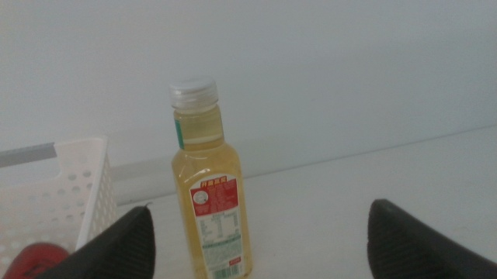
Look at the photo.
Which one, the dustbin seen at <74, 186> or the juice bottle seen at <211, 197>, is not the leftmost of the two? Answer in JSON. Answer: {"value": "the juice bottle"}
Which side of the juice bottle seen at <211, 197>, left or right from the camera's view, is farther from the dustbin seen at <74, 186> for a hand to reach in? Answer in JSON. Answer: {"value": "right"}
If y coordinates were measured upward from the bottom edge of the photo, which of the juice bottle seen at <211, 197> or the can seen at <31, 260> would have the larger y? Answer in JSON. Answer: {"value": "the juice bottle"}
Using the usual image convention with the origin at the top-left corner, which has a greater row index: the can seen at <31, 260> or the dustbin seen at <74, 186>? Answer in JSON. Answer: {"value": "the can"}
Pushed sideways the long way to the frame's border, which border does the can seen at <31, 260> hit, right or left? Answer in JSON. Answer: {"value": "right"}
